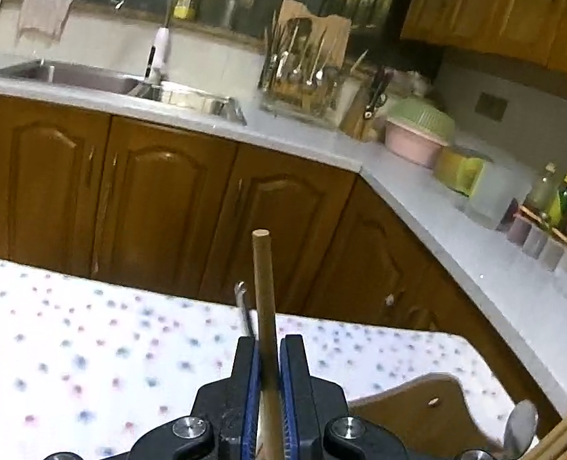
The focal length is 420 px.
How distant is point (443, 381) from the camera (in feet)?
0.57

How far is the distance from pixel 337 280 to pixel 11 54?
143.5 cm

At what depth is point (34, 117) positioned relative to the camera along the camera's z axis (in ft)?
3.11

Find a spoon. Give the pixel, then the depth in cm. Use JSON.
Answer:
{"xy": [518, 428], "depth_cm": 18.5}

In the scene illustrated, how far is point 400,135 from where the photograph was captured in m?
1.51

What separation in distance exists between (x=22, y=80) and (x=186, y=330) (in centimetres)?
97.1

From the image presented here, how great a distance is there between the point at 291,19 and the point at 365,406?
1385 mm

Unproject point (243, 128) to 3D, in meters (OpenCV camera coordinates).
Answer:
(-0.108, -0.277, 1.114)

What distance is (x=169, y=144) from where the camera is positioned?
41.85 inches

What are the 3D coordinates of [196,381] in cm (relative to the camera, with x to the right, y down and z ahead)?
(-7.8, 13.6, 35.6)

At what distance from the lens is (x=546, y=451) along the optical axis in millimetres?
163

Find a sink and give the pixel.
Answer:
(122,85)

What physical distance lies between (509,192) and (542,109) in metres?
0.45

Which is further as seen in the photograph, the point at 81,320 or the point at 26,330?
the point at 81,320

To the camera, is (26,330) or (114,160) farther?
(114,160)

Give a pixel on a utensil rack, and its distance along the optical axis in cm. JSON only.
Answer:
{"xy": [306, 82], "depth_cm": 137.9}

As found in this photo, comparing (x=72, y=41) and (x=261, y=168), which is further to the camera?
(x=72, y=41)

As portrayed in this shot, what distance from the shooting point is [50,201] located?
3.491 ft

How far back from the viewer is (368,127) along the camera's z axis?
1.53 meters

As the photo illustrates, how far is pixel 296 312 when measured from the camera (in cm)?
138.5

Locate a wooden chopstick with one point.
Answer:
(263,285)
